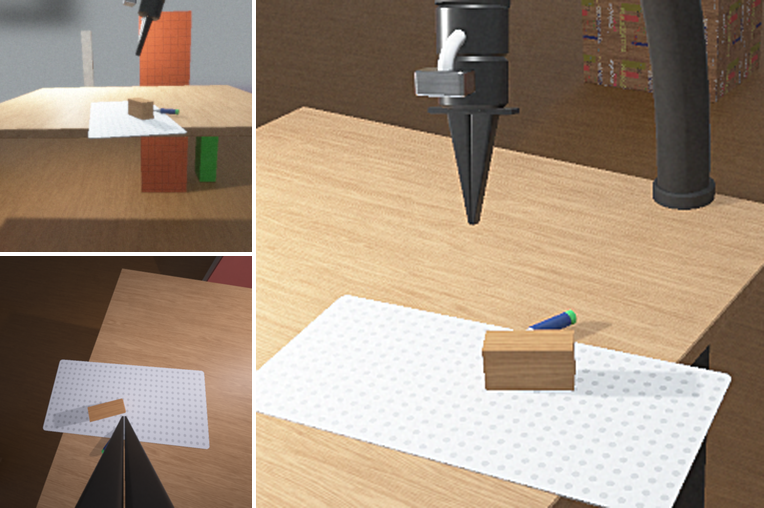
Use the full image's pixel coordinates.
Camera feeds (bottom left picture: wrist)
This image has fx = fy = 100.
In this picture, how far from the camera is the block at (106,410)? 26.7 centimetres
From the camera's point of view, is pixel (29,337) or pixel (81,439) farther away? Pixel (29,337)
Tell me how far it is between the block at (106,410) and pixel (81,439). 13.5 centimetres
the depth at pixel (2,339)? 137.7 centimetres
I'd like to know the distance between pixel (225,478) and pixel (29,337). 212.9 centimetres
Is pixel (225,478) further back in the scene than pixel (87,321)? No
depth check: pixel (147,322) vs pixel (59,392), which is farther Pixel (147,322)
